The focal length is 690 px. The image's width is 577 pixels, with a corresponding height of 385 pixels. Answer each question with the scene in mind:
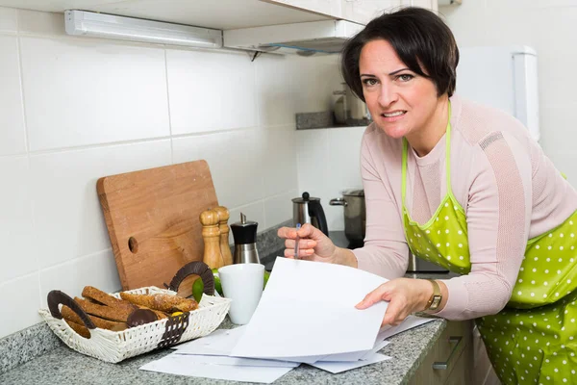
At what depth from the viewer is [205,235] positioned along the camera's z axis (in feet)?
5.62

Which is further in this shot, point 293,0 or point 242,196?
point 242,196

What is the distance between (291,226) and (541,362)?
97cm

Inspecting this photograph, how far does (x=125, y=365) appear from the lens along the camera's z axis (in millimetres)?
1230

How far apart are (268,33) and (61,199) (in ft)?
2.39

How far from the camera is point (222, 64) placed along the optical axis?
6.61 ft

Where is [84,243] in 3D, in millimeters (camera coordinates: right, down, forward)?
(-443, 112, 1492)

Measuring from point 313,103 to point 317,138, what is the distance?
169 mm

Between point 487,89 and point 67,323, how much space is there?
7.09ft

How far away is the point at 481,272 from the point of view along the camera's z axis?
1373mm

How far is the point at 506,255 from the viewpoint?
1.37 m

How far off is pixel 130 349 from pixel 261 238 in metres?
0.99

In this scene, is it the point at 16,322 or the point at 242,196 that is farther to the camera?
the point at 242,196

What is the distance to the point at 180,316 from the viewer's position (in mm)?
1266

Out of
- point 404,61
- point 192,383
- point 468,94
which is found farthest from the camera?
point 468,94

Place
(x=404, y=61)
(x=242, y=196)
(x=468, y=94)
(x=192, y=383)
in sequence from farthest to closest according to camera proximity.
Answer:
1. (x=468, y=94)
2. (x=242, y=196)
3. (x=404, y=61)
4. (x=192, y=383)

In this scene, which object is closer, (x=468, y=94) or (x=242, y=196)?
(x=242, y=196)

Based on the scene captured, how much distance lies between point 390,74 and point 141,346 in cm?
73

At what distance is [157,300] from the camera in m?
1.33

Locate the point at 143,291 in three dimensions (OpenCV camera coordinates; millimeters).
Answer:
(-306, 209, 1456)

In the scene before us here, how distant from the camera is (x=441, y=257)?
1581mm

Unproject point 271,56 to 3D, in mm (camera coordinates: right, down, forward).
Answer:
(-56, -456, 2307)

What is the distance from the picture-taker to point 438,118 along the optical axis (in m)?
1.48
